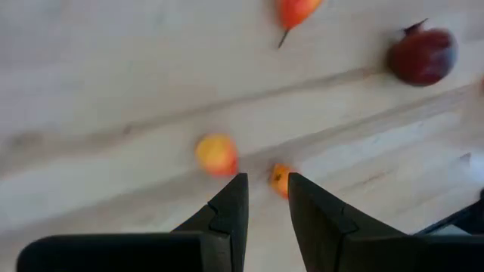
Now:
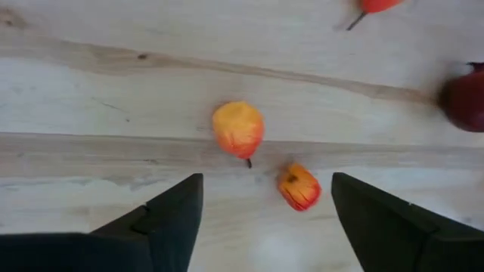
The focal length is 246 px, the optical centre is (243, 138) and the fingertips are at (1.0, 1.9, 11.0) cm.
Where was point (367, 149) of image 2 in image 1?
[338, 130]
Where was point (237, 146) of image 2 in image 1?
[220, 169]
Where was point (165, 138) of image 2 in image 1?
[165, 179]
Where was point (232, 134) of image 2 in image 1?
[212, 162]
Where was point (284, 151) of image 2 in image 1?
[266, 156]
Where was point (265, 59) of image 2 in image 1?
[221, 94]
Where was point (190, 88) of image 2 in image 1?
[171, 136]
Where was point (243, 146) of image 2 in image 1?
[225, 168]
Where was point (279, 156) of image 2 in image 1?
[263, 162]
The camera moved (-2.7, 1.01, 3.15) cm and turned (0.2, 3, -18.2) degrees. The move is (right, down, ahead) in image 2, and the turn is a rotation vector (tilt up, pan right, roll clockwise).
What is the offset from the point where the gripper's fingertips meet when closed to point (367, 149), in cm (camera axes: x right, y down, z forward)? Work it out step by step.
Same point in image 1: (338, 130)
Lens distortion: small
With the camera's turn undone = (338, 130) rotated by (-0.2, -3, 18.2) degrees = (321, 158)
Disparity in x = 321 - 367 = -46 px
Pixels from centre = 321 - 243 = 78 px
Depth = (focal length × move right - pixels from centre × move ahead) / disparity = (246 × (-2.7) - 78 × 3.15) / (-46) = (-664.2 - 245.7) / (-46) = -909.9 / (-46) = 19.8 cm
Right of the camera = (x - centre x) × depth / focal length = (367 - 243) × 19.8 / 246 = 10.0 cm
Down from the camera = (y - centre y) × depth / focal length = (149 - 138) × 19.8 / 246 = 0.9 cm
Offset = (right, down, depth) - fingertips = (10.0, 0.9, 19.8) - (1.0, 1.9, 11.0) = (9.0, -1.0, 8.8) cm
Would closing now pinch that exact spot? no
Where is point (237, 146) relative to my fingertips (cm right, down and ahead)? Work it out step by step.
Same point in image 1: (220, 169)
Lens distortion: small
With the camera's turn undone = (220, 169) rotated by (-0.2, -3, 18.2) degrees = (198, 159)
Disparity in x = 198 - 237 = -39 px
Pixels from centre = 198 - 243 = -45 px
Depth = (focal length × move right - pixels from centre × move ahead) / disparity = (246 × (-2.7) - (-45) × 3.15) / (-39) = (-664.2 - (-141.75)) / (-39) = -522.45 / (-39) = 13.4 cm
Right of the camera = (x - centre x) × depth / focal length = (237 - 243) × 13.4 / 246 = -0.3 cm
Down from the camera = (y - centre y) × depth / focal length = (146 - 138) × 13.4 / 246 = 0.4 cm
Offset = (right, down, depth) - fingertips = (-0.3, 0.4, 13.4) - (1.0, 1.9, 11.0) = (-1.3, -1.5, 2.4) cm
Would closing now pinch that exact spot? no
